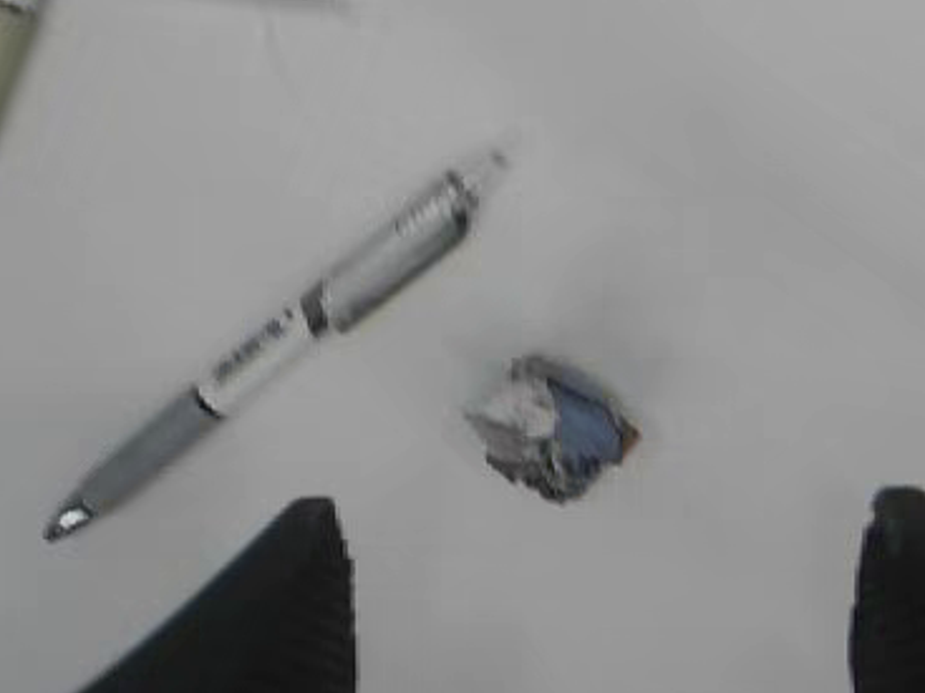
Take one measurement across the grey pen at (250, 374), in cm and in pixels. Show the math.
Physical span ~ 14.9 cm
Edge pixels: (49, 541), (505, 164)
Apparent span = sqrt((505 - 49)**2 + (541 - 164)**2) = 592 px
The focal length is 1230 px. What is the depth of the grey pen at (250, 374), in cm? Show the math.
Distance = focal length * physical span / apparent span = 1230 * 14.9 / 592 = 31.0 cm
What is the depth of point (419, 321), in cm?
31.3
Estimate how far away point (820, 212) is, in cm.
30.7
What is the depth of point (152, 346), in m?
0.315
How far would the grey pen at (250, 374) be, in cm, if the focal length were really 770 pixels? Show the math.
Distance = focal length * physical span / apparent span = 770 * 14.9 / 592 = 19.4 cm
